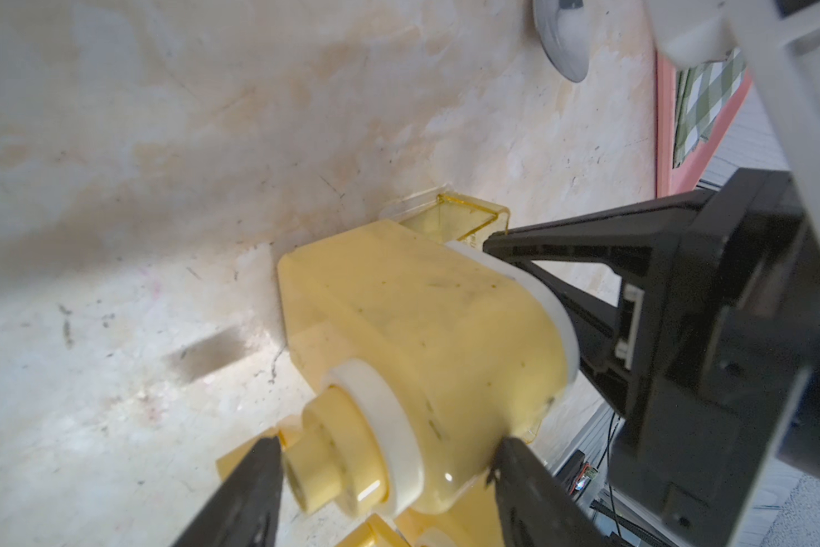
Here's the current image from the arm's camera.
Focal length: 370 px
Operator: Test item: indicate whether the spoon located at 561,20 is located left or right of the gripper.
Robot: Right, no doubt.
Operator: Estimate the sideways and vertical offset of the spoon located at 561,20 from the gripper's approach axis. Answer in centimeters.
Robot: You'd move 9.1 centimeters to the right and 9.0 centimeters up.
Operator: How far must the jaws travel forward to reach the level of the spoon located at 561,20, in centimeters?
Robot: That'd be 13.9 centimeters.
